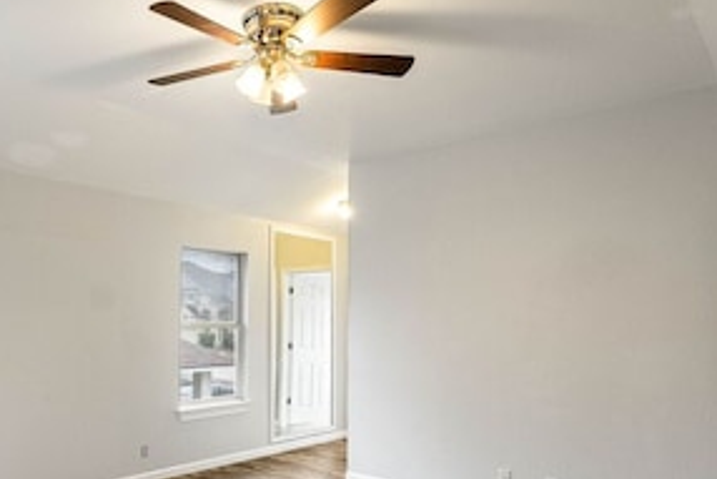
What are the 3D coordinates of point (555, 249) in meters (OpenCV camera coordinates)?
(1.23, 0.12, 4.60)

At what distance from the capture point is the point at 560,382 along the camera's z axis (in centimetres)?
445

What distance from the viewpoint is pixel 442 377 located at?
4866 mm

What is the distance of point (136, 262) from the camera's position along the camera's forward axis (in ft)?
16.4

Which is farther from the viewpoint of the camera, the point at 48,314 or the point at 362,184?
the point at 362,184

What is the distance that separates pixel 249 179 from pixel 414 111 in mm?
1719

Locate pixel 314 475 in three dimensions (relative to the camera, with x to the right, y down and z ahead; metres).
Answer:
(-0.43, 2.16, 5.41)

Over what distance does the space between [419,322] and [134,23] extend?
10.2 feet

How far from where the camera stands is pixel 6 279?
3.97 metres

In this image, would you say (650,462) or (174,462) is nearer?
(650,462)

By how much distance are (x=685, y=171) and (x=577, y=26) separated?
1462 mm

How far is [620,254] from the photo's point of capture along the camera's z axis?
4394 mm

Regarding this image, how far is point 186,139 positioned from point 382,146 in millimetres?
1518

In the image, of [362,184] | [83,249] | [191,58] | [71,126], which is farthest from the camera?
[362,184]

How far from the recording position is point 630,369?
426 centimetres

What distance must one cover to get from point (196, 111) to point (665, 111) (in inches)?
112

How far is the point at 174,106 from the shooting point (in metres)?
3.93

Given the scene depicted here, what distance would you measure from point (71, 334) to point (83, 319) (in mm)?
168

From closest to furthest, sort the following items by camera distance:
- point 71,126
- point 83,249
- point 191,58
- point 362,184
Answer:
point 191,58 < point 71,126 < point 83,249 < point 362,184

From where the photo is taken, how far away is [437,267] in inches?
197

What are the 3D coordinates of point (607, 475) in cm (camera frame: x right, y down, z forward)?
(152, 154, 422)

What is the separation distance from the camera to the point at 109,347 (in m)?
4.68

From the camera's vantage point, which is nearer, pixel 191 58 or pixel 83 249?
pixel 191 58
